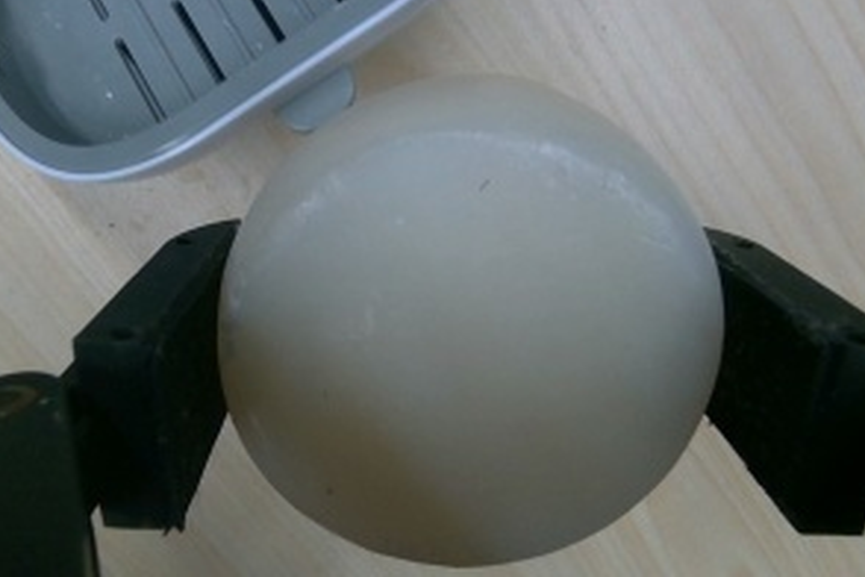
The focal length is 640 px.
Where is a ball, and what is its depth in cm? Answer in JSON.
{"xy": [472, 310], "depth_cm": 7.4}
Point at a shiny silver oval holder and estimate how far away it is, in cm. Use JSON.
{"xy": [145, 4], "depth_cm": 15.0}
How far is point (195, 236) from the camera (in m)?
0.093
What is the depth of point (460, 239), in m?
0.072
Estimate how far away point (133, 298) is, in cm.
7.6
